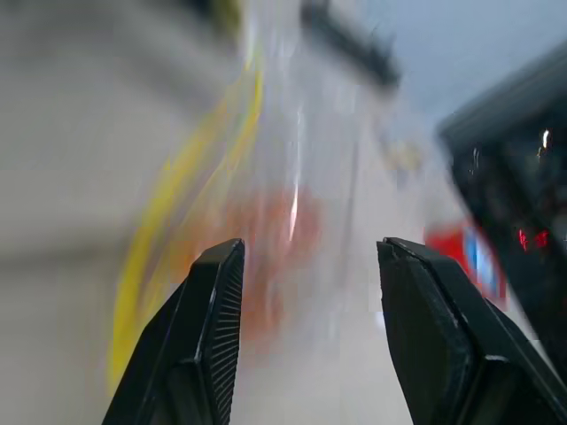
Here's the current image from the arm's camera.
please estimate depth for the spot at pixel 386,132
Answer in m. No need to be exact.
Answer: 0.53 m
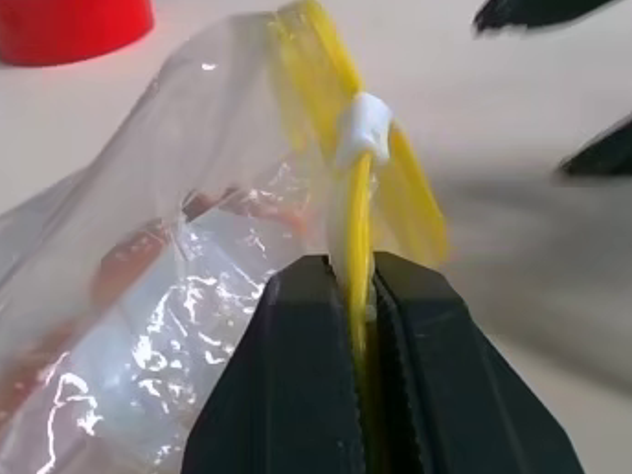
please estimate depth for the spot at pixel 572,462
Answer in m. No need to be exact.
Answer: 0.06 m
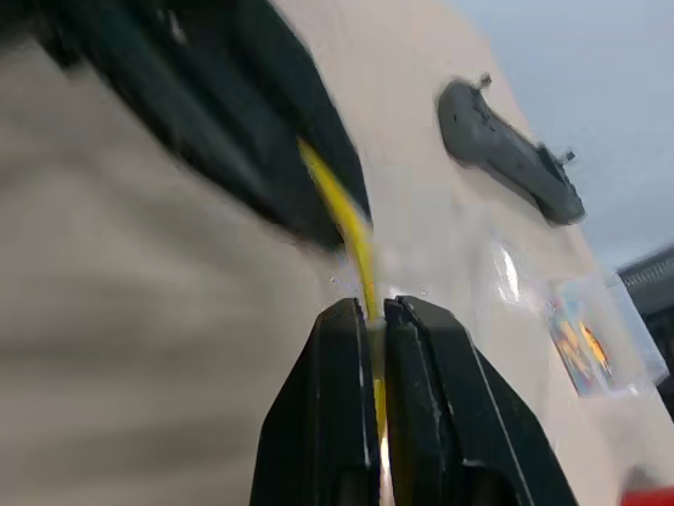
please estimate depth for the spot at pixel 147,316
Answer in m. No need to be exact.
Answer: 0.17 m
